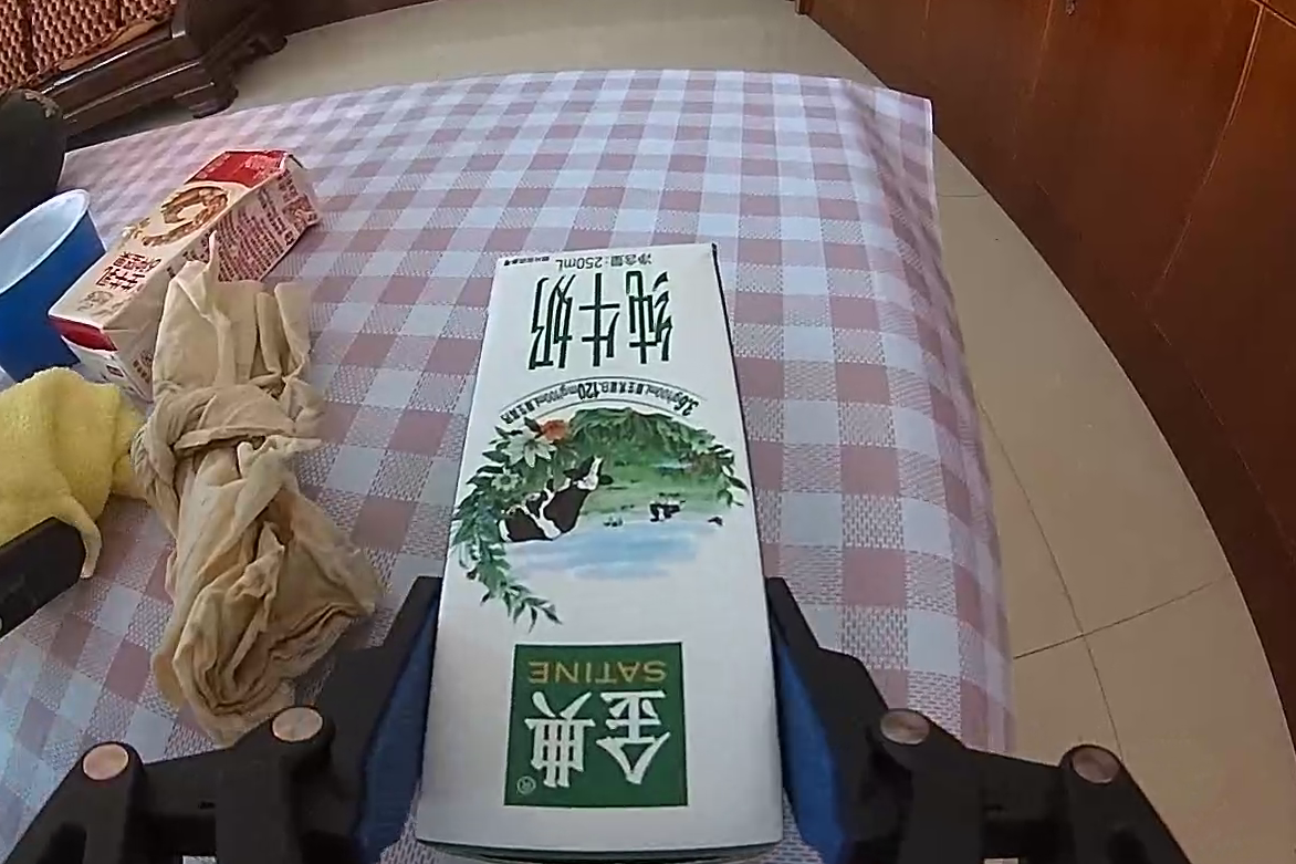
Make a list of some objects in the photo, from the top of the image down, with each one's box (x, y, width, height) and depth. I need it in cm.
1. red and white box: [49, 150, 271, 250]; 22.0 cm
2. beige knotted cloth: [132, 261, 247, 481]; 10.9 cm

